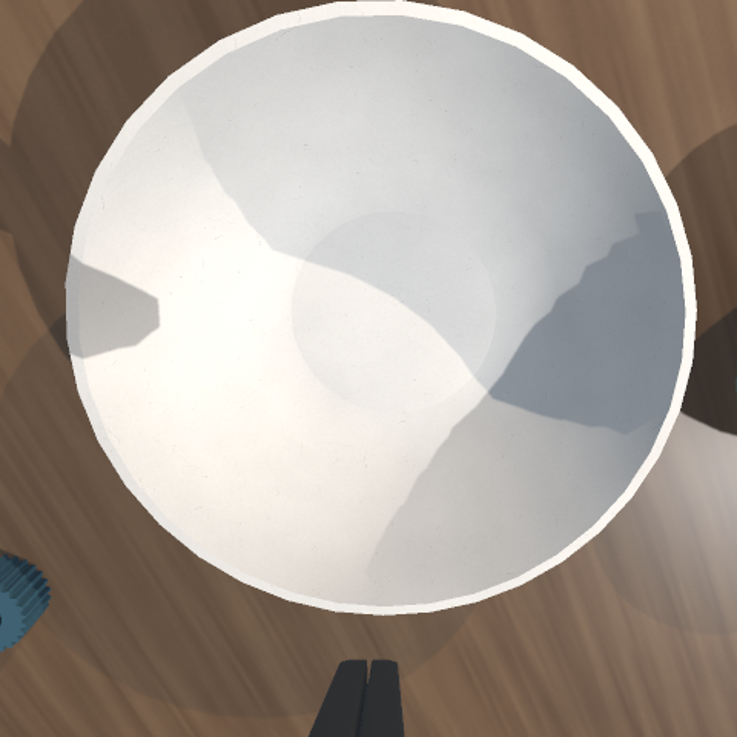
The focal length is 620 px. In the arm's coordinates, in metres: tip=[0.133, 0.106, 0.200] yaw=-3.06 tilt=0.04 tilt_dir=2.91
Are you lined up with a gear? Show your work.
Gear: at (5, 593)
Spot straight below the gripper: (388, 434)
Error right in the picture ≈ -0.131 m
Error up in the picture ≈ -0.054 m
Picture right, in the arm's axes = (cos(yaw), sin(yaw)) = (cos(-3.06), sin(-3.06)) = (-0.997, -0.082)
Picture up, in the arm's axes = (-sin(yaw), cos(yaw)) = (0.082, -0.997)
Move = error right · picture right + error up · picture up = -0.131 · (-0.997, -0.082) + (-0.054) · (0.082, -0.997) = (0.126, 0.065) m
Target = tip + move = (0.133, 0.106) + (0.126, 0.065) = (0.259, 0.171) m
Distance to move = √(0.126² + 0.065²) = 0.142 m
Lined up (within 0.02 m)? 0.142 ≥ 0.02, so no
